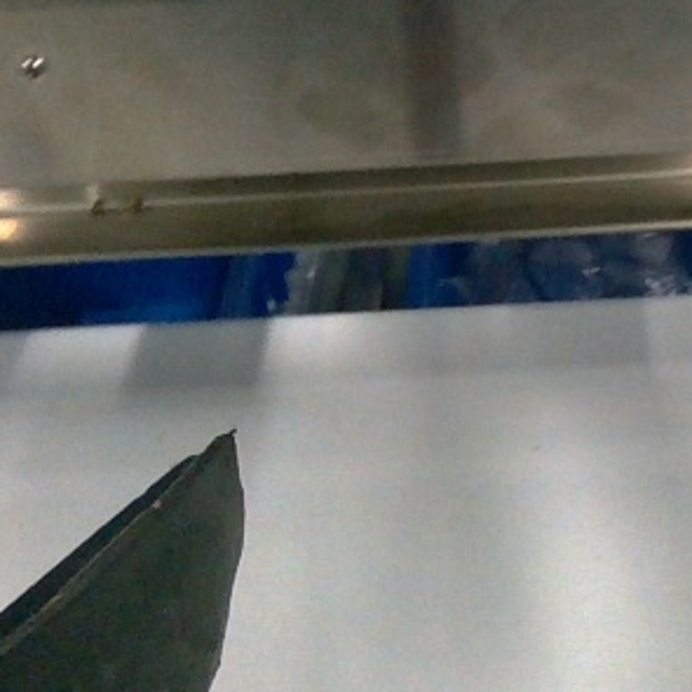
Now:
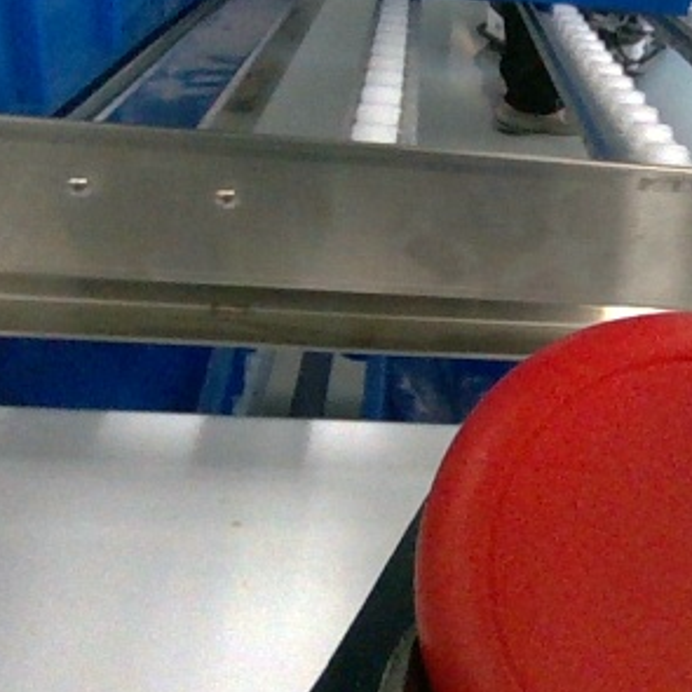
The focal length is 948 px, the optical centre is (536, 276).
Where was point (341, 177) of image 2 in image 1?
[176, 20]
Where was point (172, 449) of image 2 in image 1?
[103, 373]
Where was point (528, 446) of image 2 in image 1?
moved
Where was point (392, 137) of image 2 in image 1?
out of view
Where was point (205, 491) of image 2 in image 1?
[141, 425]
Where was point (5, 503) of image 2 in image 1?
out of view
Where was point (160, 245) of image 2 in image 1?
out of view
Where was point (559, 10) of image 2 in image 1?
out of view
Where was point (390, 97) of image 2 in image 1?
out of view
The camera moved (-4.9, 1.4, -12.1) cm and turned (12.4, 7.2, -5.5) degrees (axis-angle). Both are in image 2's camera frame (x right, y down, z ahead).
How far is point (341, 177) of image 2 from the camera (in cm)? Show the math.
In image 1: (176, 20)
Lens distortion: small
Corrected for the turn = (176, 20) rotated by (-12.4, -7.2, 5.5) degrees = (67, 184)
Shift in x = 67 - 341 = -274 px
Pixels from centre = 67 - 536 = -469 px
Depth = (focal length * move right - pixels from centre * move ahead) / shift = (948 * (-4.9) - (-469) * (-12.1)) / (-274) = (-4645.2 - 5674.9) / (-274) = -10320.1 / (-274) = 37.7 cm
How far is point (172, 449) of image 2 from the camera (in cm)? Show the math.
In image 1: (103, 373)
Lens distortion: small
Corrected for the turn = (103, 373) rotated by (-12.4, -7.2, 5.5) degrees = (-93, 549)
Shift in x = -93 - 172 = -265 px
Pixels from centre = -93 - 536 = -629 px
Depth = (focal length * move right - pixels from centre * move ahead) / shift = (948 * (-4.9) - (-629) * (-12.1)) / (-265) = (-4645.2 - 7610.9) / (-265) = -12256.1 / (-265) = 46.2 cm
